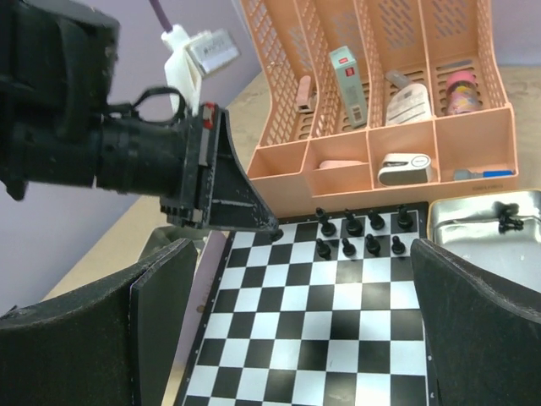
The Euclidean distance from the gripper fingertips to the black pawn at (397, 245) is 284 millimeters.
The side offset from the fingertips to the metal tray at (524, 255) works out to 228 millimeters right.
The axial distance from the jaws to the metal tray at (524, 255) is 116 millimeters.
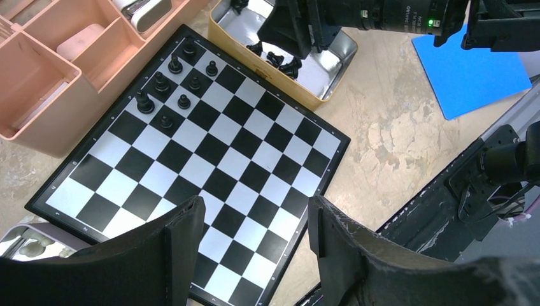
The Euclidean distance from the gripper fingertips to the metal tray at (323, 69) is 328 millimeters.
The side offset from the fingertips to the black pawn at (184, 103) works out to 101 millimeters left.
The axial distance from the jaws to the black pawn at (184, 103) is 190 millimeters.
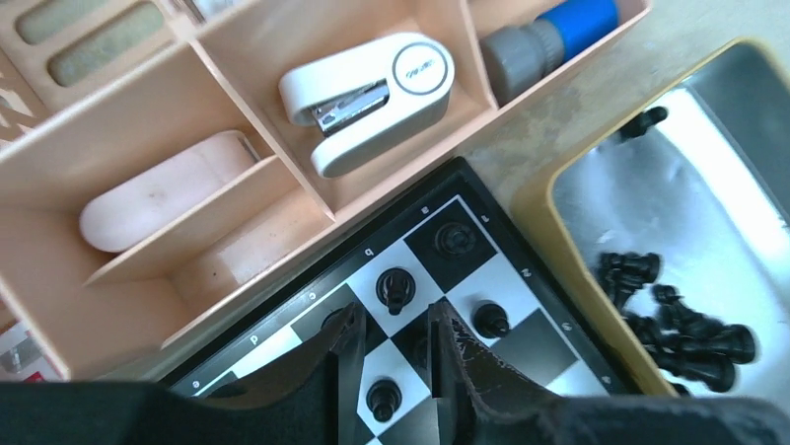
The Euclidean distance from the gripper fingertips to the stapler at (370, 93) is 83 millimeters.
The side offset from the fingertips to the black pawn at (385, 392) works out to 10 millimeters left.
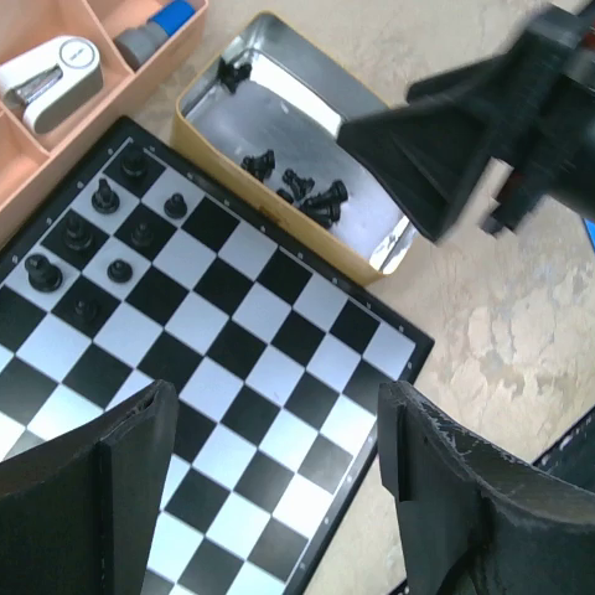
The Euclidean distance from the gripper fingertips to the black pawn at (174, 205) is 247 millimeters.
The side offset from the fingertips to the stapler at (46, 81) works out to 155 millimeters left.
